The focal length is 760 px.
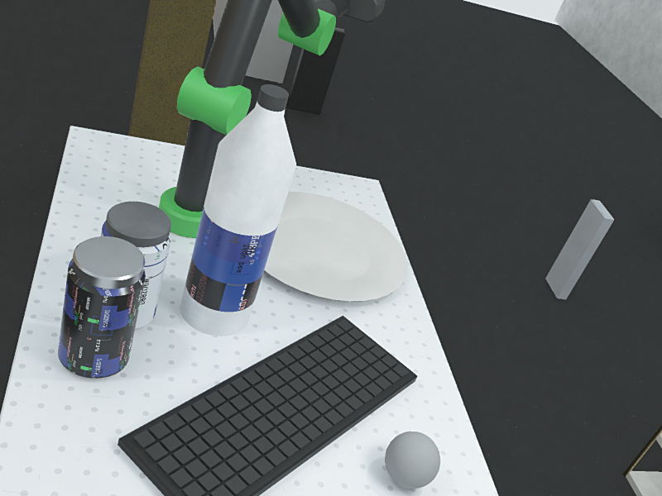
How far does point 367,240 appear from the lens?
3.908ft

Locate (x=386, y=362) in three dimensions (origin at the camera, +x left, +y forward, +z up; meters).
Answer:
(-0.069, 0.955, -0.144)

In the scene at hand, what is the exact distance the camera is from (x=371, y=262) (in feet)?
3.768

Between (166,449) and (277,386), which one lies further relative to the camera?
(277,386)

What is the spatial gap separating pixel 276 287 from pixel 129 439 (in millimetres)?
341

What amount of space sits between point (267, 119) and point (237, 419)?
0.319 metres

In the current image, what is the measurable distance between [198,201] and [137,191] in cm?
12.6

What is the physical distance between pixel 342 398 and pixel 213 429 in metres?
0.164

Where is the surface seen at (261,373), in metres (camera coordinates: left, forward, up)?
(0.081, 0.877, -0.144)

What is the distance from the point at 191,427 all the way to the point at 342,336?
254mm

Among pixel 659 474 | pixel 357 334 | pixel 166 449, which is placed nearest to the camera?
pixel 166 449

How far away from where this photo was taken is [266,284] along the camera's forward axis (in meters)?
1.039

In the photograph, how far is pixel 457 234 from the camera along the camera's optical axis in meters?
2.655

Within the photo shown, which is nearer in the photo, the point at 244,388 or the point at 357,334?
the point at 244,388

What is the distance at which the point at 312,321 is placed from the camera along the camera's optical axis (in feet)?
3.293

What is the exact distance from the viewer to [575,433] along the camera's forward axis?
1992 millimetres

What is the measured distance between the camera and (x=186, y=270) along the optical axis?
3.325ft

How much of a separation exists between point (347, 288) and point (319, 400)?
232mm

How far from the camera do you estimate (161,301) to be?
951 mm

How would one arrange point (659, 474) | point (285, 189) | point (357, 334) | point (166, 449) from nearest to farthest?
point (166, 449), point (285, 189), point (357, 334), point (659, 474)

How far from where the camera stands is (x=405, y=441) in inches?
31.69

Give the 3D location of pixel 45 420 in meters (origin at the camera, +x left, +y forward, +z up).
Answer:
(0.285, 0.761, -0.172)
